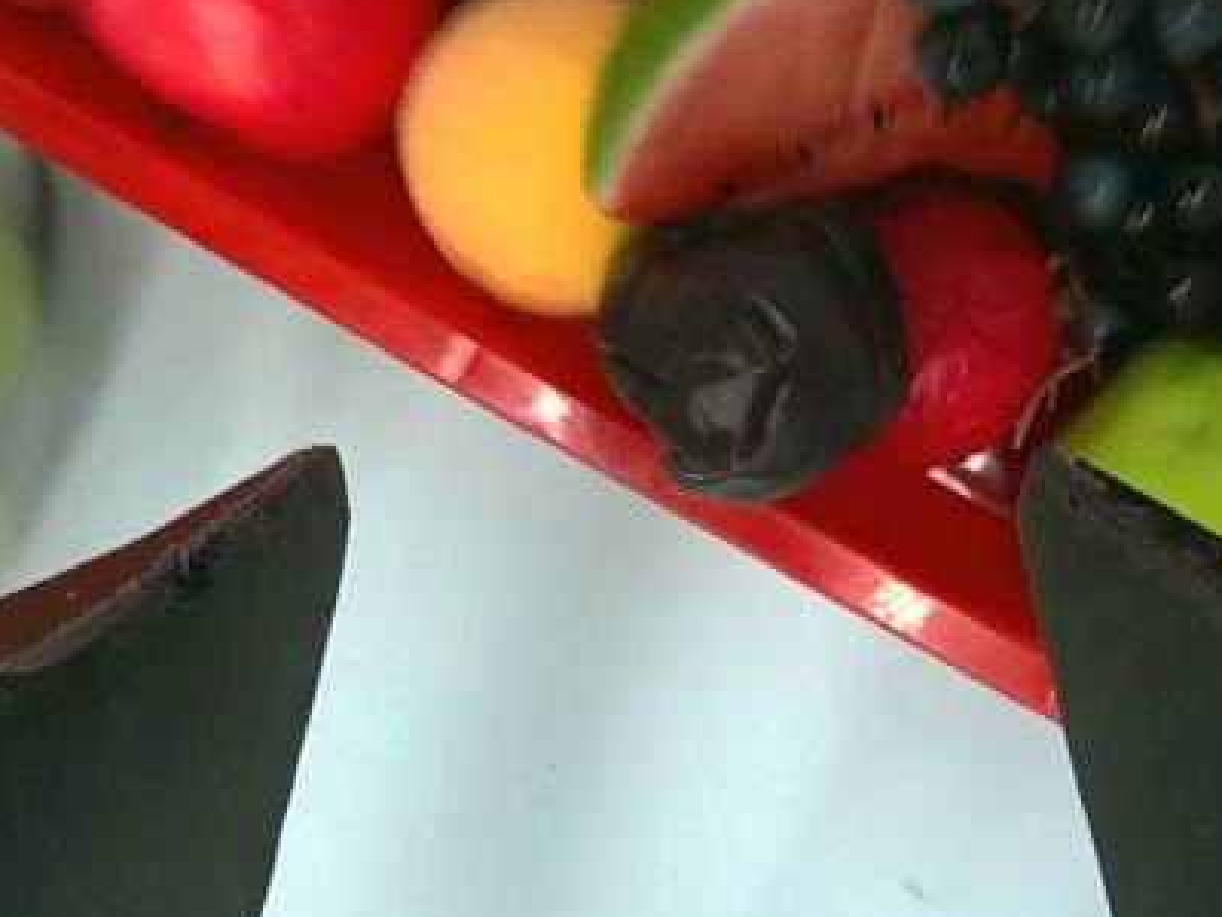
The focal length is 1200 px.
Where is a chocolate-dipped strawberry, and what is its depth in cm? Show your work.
Pixel: (771, 343)
Edges: (619, 391), (901, 314)
Apparent span = √((901 − 619)² + (391 − 314)²) = 292 px
Actual span ≈ 5.6 cm
Distance from the camera = focal length × actual span ÷ apparent span = 1200 × 5.6 ÷ 292 = 23.0 cm
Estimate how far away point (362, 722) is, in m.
0.356
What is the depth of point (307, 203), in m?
0.269
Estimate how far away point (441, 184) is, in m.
0.258
